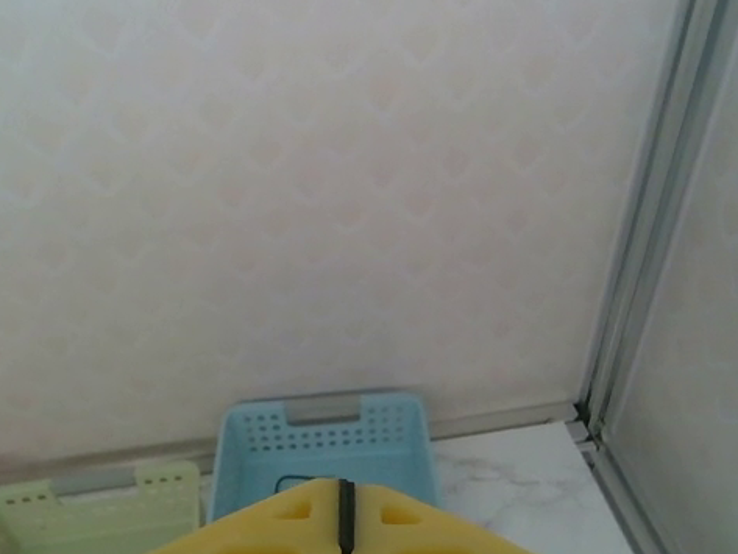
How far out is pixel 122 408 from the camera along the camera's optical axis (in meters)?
0.639

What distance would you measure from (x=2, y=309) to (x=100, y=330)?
3.35 inches

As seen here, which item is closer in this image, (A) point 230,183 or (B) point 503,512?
(A) point 230,183

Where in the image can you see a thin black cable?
(345,532)

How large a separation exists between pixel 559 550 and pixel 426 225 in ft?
1.100

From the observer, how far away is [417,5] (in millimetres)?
443

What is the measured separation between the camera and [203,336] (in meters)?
0.597

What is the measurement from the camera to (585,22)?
478mm

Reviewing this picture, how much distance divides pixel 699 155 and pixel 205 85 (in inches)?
16.14

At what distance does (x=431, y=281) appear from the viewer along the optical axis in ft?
1.998

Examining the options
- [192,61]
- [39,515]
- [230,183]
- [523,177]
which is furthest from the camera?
[39,515]

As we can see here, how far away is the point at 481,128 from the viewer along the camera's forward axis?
0.516 metres

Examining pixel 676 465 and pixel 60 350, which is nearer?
pixel 60 350

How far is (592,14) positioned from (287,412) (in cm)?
46.3

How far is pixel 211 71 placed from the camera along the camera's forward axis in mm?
440

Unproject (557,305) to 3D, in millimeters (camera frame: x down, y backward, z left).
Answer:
(30, -664, -200)

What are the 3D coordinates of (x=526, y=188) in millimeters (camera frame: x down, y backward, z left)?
(-80, -563, -142)

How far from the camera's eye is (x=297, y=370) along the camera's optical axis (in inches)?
25.62
